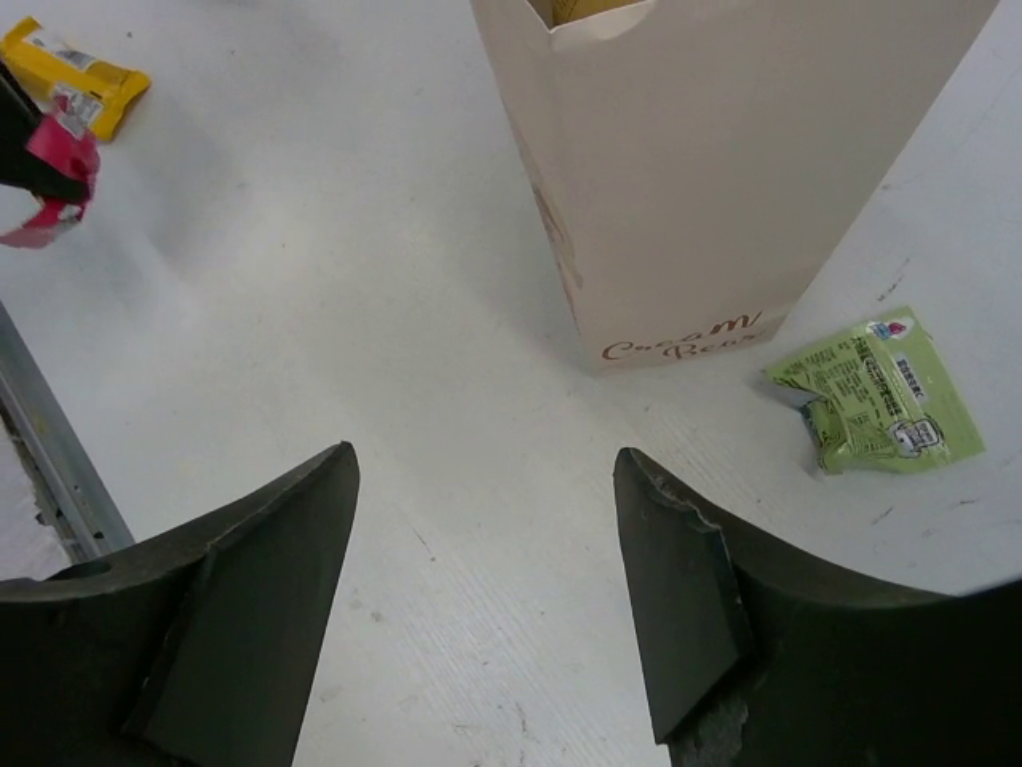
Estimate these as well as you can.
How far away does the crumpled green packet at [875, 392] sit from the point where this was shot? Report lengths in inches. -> 14.0 in
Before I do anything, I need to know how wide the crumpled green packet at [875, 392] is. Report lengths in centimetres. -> 8.4 cm
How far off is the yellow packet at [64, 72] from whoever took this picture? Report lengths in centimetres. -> 50.2 cm
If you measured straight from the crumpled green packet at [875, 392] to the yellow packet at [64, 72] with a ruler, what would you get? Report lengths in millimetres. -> 644 mm
